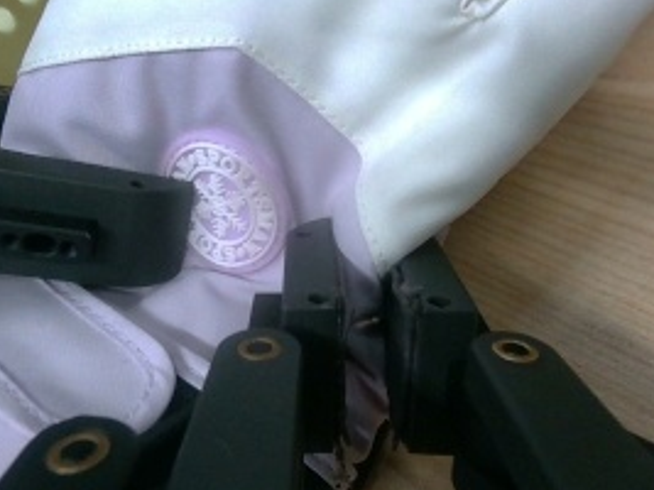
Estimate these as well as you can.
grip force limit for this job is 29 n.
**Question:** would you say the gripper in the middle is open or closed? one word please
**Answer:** closed

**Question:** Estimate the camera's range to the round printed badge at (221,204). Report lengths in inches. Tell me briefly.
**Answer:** Roughly 3.8 inches.

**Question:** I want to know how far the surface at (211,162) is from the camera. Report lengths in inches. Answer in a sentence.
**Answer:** The camera is 3.6 inches from the surface at (211,162).

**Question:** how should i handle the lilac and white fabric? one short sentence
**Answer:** hold it gently and move it slowly so you don't snag or pull the stitching.

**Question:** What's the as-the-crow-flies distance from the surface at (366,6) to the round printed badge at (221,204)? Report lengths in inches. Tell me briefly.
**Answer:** Somewhere around 1.6 inches.

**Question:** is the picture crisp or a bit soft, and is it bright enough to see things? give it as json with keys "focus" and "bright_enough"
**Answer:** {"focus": "a bit soft", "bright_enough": true}

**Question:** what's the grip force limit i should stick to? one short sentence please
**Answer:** keep the grip force to 29 n or less.

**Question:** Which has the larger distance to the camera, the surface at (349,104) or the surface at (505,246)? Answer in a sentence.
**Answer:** The surface at (505,246) is deeper.

